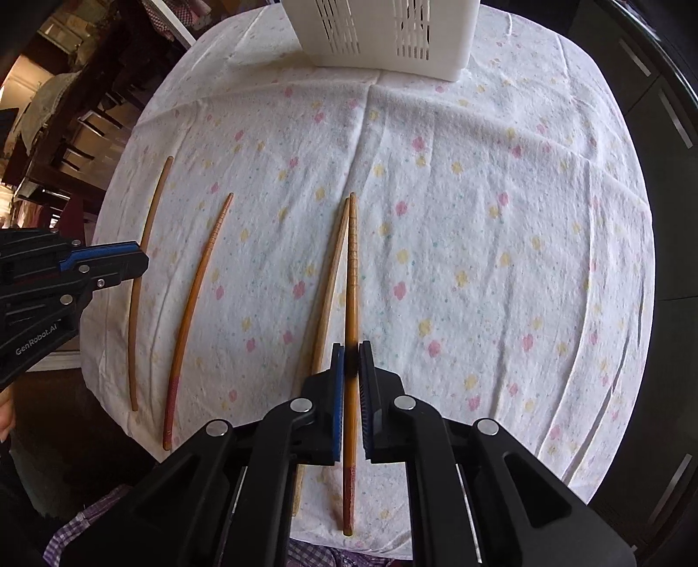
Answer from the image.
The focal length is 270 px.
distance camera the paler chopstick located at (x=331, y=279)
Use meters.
0.15 m.
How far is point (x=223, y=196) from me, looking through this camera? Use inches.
7 in.
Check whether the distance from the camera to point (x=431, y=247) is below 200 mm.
Yes.
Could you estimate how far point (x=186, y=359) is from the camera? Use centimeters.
18 cm.
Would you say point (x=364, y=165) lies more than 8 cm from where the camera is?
Yes.
